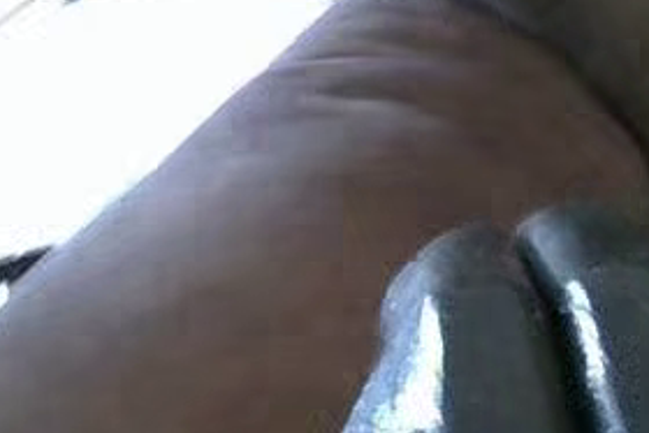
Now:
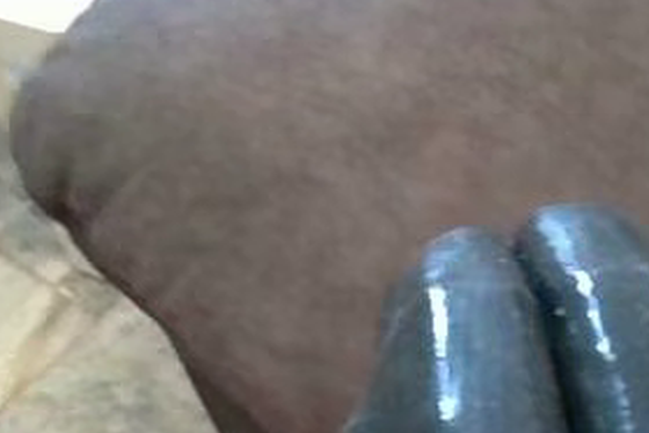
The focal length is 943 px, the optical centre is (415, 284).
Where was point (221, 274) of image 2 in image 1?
out of view
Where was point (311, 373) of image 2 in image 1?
out of view
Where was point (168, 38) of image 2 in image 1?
out of view
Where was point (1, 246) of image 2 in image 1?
out of view
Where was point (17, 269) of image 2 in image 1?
out of view
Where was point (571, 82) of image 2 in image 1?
out of view
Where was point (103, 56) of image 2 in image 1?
out of view
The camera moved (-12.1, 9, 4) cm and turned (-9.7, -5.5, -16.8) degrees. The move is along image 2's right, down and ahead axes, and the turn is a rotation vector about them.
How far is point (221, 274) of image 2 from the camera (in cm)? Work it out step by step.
Same point in image 1: out of view, so can't triangulate
Depth by eye ~ 28.4 cm
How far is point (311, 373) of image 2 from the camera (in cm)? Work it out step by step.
Same point in image 1: out of view, so can't triangulate
Depth by eye ~ 27.8 cm
